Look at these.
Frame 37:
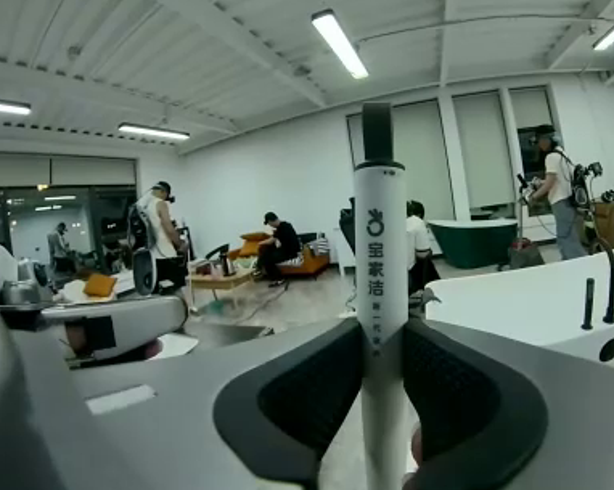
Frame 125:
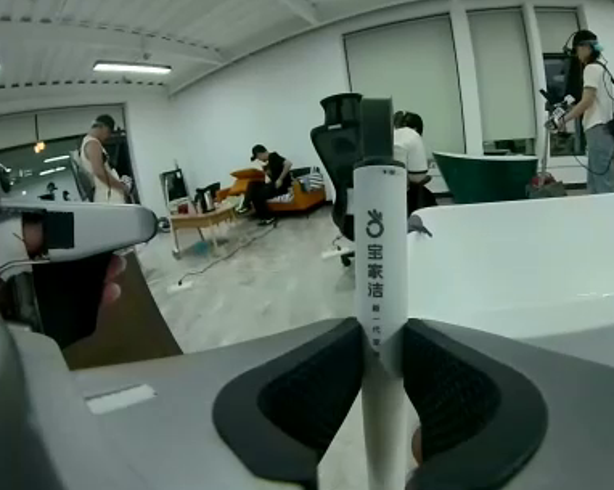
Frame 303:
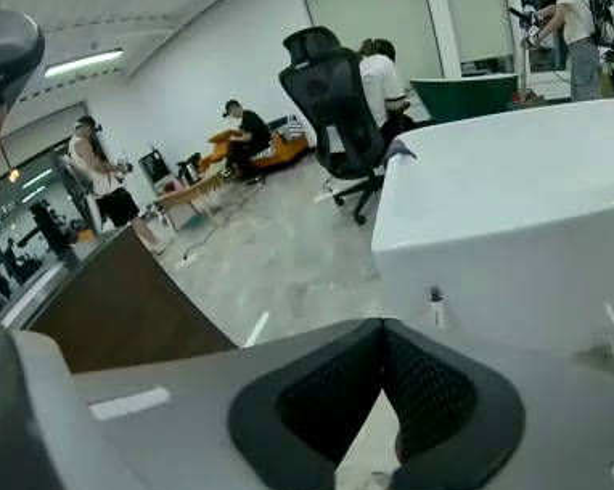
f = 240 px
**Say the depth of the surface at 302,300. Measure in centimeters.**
Approximately 117 cm

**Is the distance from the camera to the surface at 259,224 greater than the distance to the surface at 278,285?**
Yes

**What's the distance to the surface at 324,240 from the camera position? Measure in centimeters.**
Approximately 150 cm

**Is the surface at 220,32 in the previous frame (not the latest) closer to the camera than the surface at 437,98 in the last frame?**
No

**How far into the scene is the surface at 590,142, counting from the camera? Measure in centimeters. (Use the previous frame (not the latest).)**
Approximately 76 cm

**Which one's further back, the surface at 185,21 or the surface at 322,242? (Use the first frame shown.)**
The surface at 322,242

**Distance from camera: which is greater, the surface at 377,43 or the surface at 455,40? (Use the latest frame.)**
The surface at 455,40

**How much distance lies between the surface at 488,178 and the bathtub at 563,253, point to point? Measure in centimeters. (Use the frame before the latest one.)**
Approximately 173 cm

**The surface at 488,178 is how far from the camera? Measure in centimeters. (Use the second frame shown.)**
Approximately 186 cm

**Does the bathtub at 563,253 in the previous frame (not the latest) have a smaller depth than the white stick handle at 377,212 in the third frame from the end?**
No

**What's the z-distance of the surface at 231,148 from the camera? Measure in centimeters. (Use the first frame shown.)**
Approximately 447 cm

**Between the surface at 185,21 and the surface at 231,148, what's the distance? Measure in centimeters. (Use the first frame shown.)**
Approximately 296 cm

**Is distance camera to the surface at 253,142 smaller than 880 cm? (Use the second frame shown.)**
Yes

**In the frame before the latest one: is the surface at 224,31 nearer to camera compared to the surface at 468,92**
No

